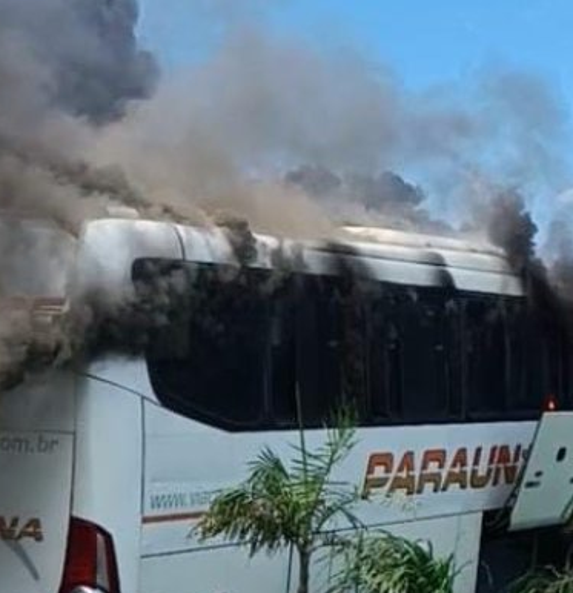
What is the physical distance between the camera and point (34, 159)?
8.81 m

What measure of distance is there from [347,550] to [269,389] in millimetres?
1005

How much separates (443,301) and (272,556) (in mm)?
2537

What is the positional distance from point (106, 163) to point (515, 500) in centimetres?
398

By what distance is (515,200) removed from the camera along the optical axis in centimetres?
1184

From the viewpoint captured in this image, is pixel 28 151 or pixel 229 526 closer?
pixel 229 526

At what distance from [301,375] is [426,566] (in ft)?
4.48

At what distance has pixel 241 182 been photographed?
10.0 meters

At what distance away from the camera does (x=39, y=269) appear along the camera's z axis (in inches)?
312

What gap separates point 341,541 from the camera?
28.6 feet

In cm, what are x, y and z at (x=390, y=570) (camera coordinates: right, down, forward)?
(58, 152, 868)

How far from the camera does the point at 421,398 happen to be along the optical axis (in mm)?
10221

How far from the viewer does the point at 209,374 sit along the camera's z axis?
850 centimetres

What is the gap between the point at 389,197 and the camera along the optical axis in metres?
11.7

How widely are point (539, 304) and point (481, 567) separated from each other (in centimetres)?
204

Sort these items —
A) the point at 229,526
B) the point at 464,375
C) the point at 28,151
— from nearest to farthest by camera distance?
1. the point at 229,526
2. the point at 28,151
3. the point at 464,375

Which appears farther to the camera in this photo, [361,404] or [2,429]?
[361,404]

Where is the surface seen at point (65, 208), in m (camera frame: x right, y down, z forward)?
(-1.13, -0.45, 8.22)

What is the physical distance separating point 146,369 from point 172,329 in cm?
28

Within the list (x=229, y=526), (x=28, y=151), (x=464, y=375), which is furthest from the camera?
(x=464, y=375)

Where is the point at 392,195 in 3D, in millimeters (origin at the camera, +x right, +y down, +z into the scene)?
(784, -742, 11751)

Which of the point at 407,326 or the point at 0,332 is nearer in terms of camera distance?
the point at 0,332

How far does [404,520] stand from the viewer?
9.94m
